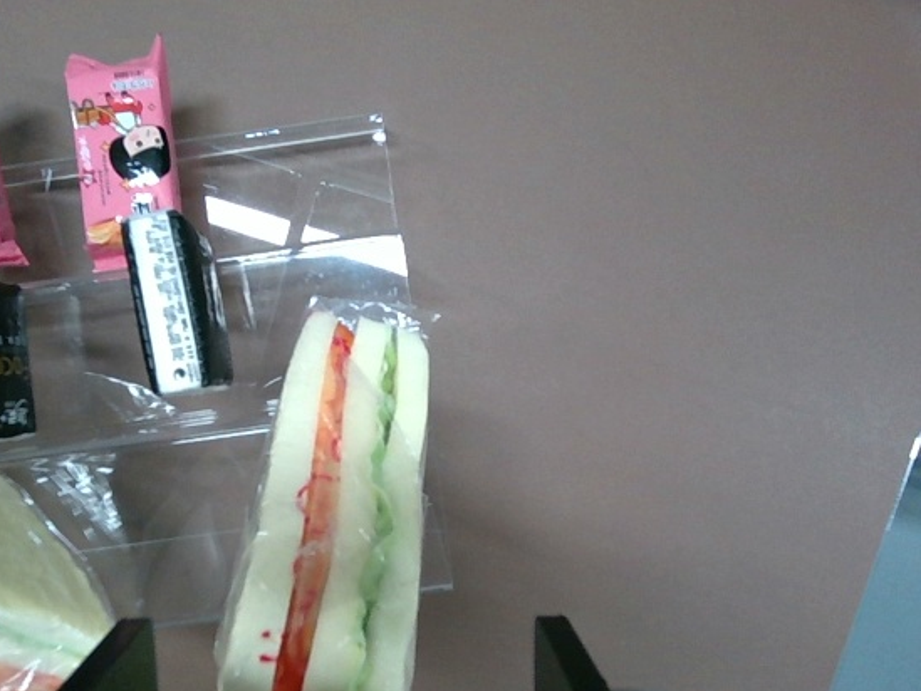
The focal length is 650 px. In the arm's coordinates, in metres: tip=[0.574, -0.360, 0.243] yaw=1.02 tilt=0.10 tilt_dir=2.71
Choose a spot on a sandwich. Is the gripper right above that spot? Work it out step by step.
Sandwich: pixel (336, 569)
Spot straight below the gripper: (357, 594)
Gap right in the image ≈ -0.006 m
Gap up in the image ≈ 0.007 m
Image right, in the arm's axes = (cos(yaw), sin(yaw)) = (cos(1.02), sin(1.02)) = (0.523, 0.852)
Image up, in the arm's axes = (-sin(yaw), cos(yaw)) = (-0.852, 0.523)
Move = gap right × image right + gap up × image up = -0.006 × (0.523, 0.852) + 0.007 × (-0.852, 0.523) = (-0.009, -0.001) m
Goal = tip + move = (0.574, -0.360) + (-0.009, -0.001) = (0.565, -0.361) m
Distance to move = √((-0.009)² + (-0.001)²) = 0.009 m
Lined up (within 0.02 m)? 0.009 < 0.02, so yes
